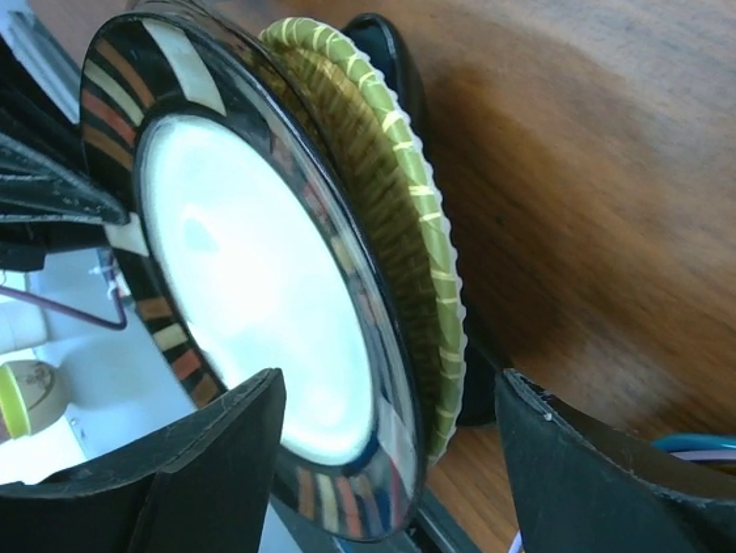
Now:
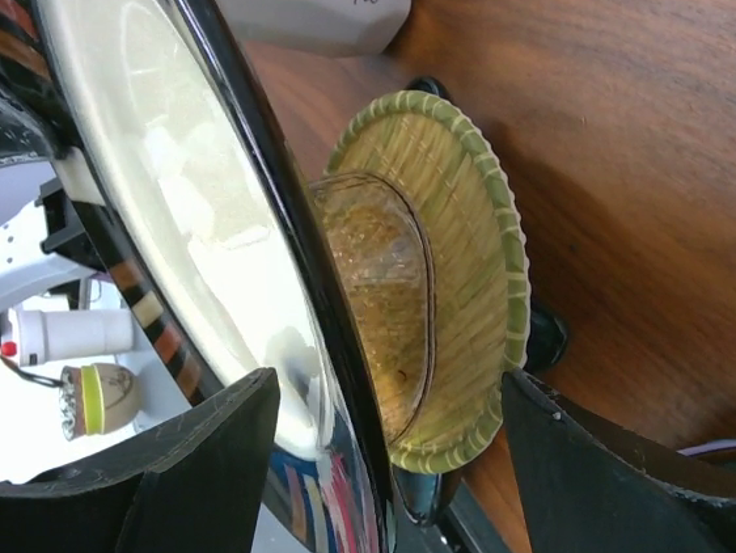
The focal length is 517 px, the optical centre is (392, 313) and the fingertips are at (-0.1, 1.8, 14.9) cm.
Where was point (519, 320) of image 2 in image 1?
[451, 332]
